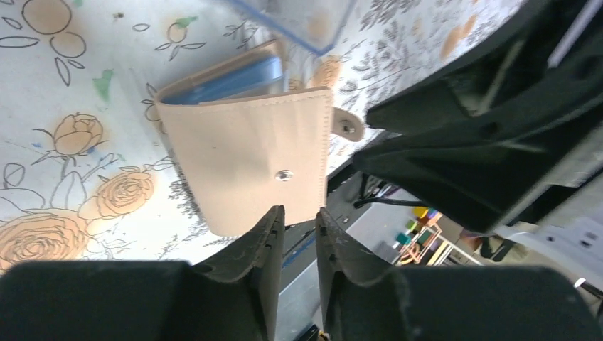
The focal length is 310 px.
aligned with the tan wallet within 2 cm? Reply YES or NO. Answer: NO
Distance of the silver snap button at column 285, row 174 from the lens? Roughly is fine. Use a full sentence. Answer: The z-distance from the camera to the silver snap button at column 285, row 174 is 17 cm.
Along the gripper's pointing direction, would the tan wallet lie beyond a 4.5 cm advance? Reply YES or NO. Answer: NO
